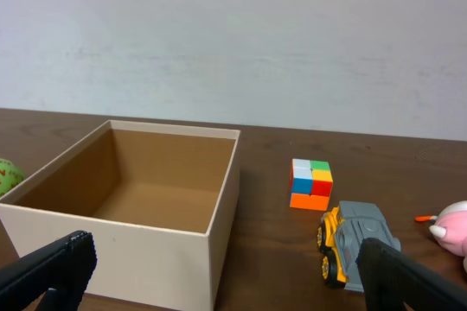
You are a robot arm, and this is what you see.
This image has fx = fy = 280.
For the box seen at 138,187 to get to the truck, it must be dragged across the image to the right.
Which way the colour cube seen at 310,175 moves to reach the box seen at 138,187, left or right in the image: left.
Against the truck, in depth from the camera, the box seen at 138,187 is farther.
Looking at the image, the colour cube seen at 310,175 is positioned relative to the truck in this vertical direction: up.
